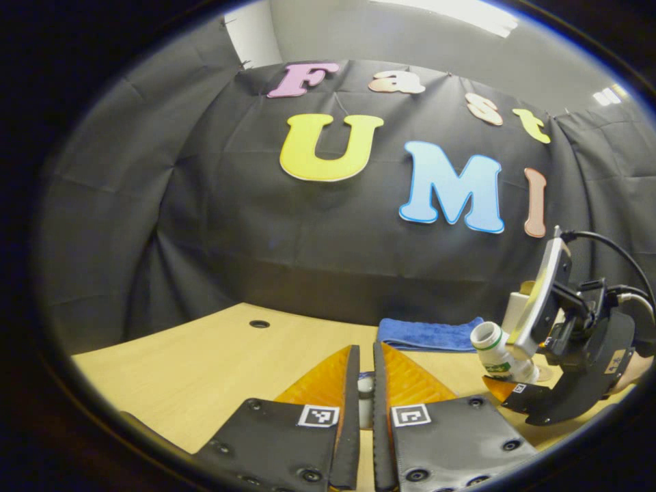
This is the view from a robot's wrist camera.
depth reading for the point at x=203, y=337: 39.1 centimeters
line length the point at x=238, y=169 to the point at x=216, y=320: 56.0 centimeters
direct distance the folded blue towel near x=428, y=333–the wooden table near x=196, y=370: 55.2 centimeters
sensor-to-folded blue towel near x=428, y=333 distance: 49.9 centimeters
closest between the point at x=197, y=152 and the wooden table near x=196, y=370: the wooden table near x=196, y=370
